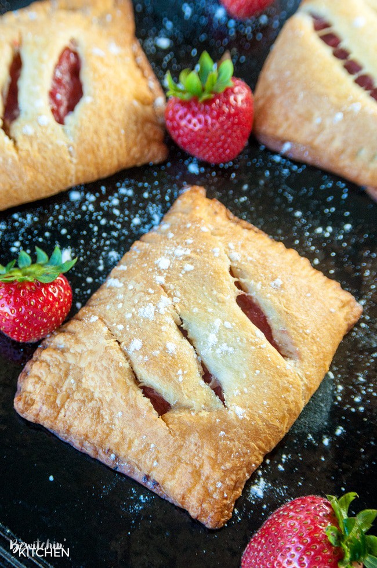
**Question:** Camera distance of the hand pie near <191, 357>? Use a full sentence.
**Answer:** The distance between the lens and the hand pie near <191, 357> is 281mm.

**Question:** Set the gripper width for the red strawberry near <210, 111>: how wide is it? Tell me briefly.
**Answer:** The width of the red strawberry near <210, 111> is 35mm.

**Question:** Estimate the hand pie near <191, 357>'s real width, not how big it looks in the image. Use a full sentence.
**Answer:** A grasp on the hand pie near <191, 357> requires a jaw opening of about 105mm.

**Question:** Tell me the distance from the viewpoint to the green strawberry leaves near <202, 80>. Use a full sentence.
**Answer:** Judging by eye, the green strawberry leaves near <202, 80> are 317mm from the camera.

